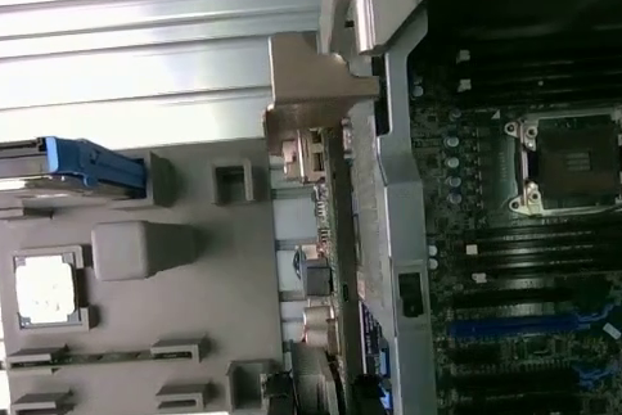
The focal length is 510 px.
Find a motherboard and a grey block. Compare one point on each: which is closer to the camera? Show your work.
Motherboard: pixel (560, 147), depth: about 36.4 cm
Grey block: pixel (133, 249), depth: about 24.5 cm
Compare the depths: 24.5 < 36.4
Answer: grey block
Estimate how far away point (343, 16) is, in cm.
25.7
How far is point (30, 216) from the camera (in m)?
0.363
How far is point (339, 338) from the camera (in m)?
0.149
